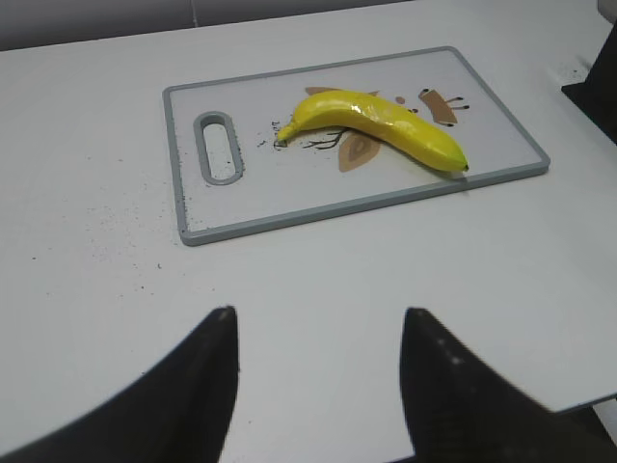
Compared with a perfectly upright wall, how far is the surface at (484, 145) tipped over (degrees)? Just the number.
88

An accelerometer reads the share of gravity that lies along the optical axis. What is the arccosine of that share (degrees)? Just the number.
38

